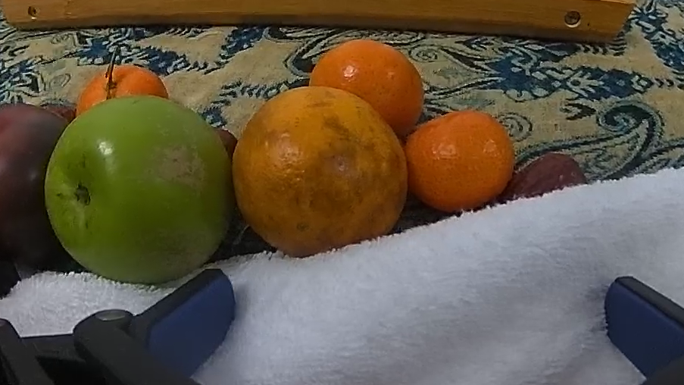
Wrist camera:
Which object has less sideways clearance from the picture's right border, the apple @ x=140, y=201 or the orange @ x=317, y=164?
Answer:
the orange
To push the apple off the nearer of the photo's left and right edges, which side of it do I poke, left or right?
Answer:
right
